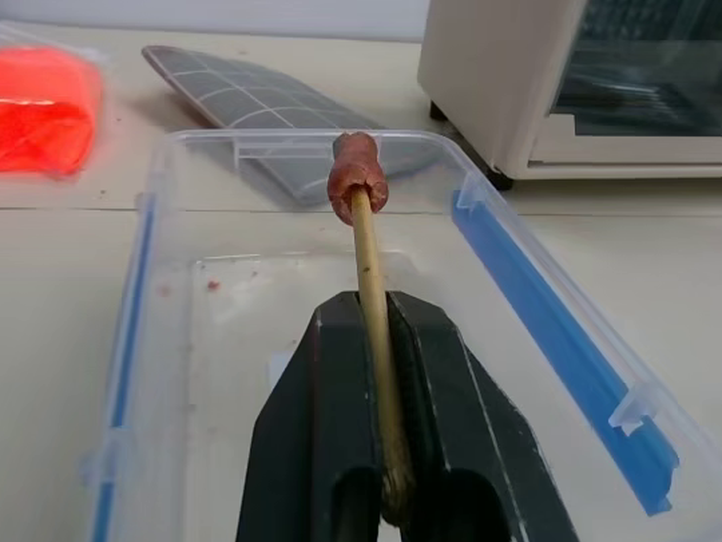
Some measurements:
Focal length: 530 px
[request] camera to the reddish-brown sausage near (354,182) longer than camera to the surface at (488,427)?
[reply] yes
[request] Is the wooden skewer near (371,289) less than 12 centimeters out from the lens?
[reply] yes
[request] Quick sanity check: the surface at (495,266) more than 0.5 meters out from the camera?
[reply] no
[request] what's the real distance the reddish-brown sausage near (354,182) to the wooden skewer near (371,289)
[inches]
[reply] They're about 1.8 inches apart.
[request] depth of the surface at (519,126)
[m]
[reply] The surface at (519,126) sits about 0.301 meters away.
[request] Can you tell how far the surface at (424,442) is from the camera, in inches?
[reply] Approximately 2.4 inches.
